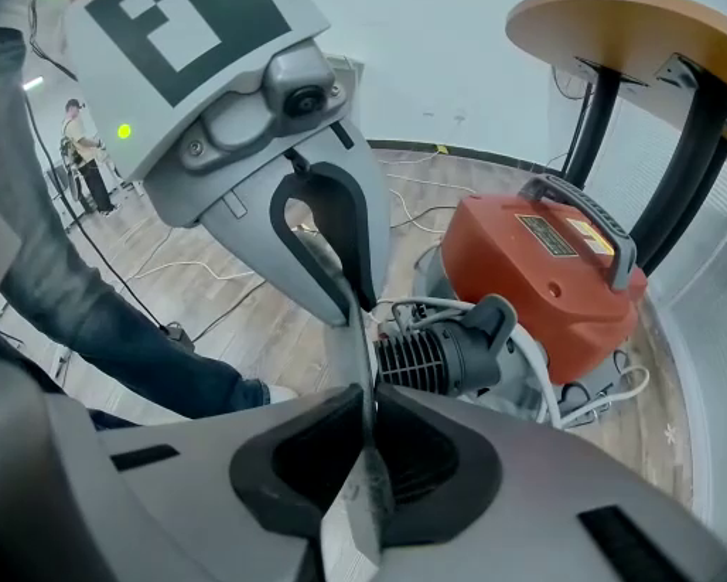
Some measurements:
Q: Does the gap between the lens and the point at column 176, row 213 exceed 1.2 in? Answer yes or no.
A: yes
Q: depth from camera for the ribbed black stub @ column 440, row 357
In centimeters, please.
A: about 13.8 cm
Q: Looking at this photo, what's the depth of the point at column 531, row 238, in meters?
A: about 0.145 m
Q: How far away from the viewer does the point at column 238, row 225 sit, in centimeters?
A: about 8.5 cm
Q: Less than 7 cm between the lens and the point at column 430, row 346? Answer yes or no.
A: no
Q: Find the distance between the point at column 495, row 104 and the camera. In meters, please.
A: about 1.102 m
